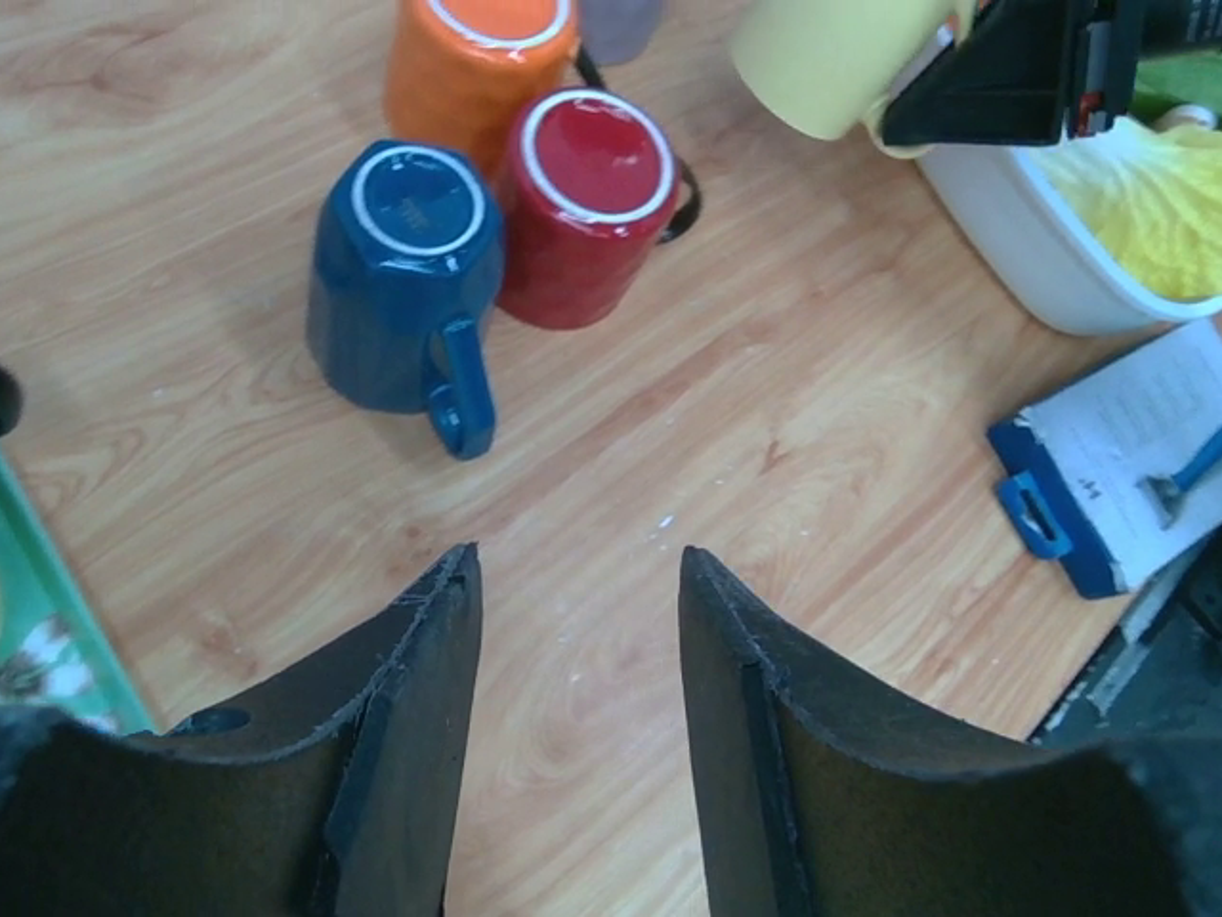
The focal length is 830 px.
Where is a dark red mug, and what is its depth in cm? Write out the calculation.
Position in the image: (590, 176)
Edge pixels: (545, 326), (617, 97)
Apparent size = √((617 - 545)² + (326 - 97)²) = 240 px
True size ≈ 11.2 cm
Distance = focal length · true size / apparent size = 830 · 11.2 / 240 = 38.7 cm
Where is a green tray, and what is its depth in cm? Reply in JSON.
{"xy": [56, 667], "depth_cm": 31.7}
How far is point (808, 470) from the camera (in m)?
0.450
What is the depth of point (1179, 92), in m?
0.529
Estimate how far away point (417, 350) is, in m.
0.336
